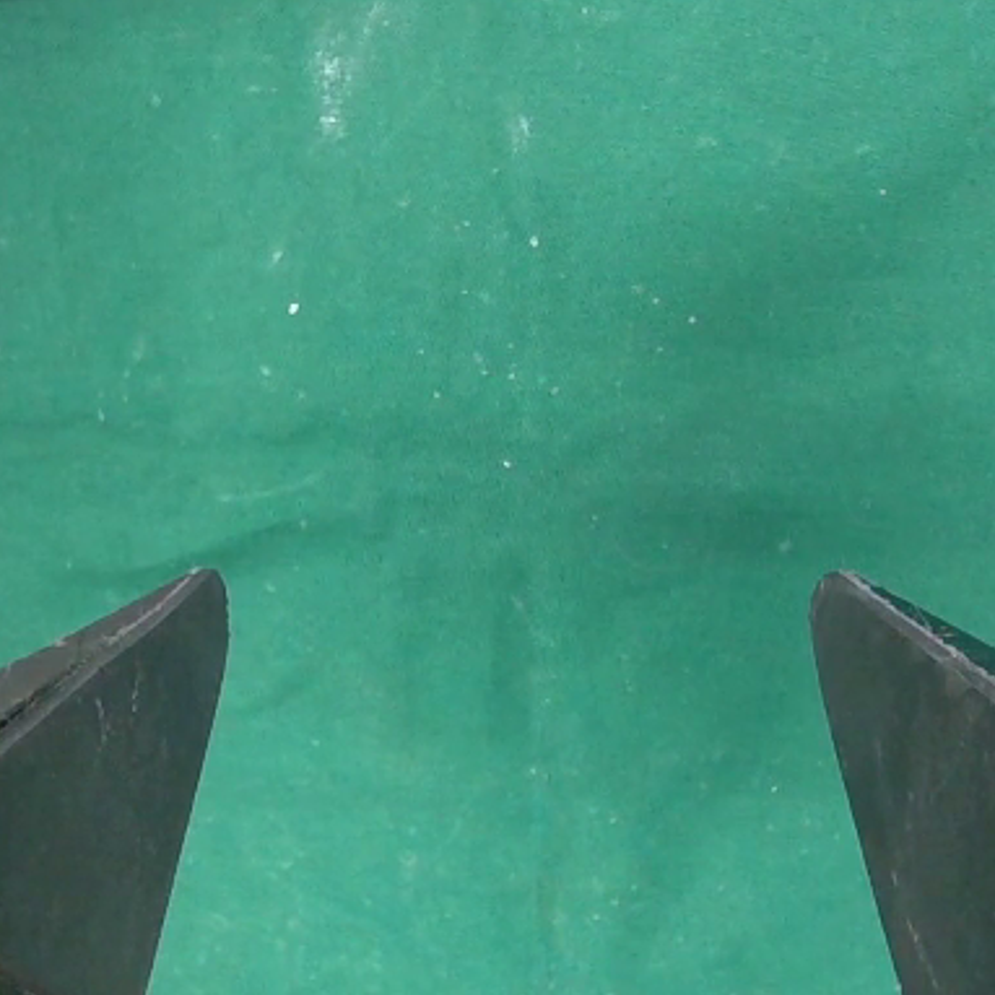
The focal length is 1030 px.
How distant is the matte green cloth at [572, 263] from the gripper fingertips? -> 9.1 cm
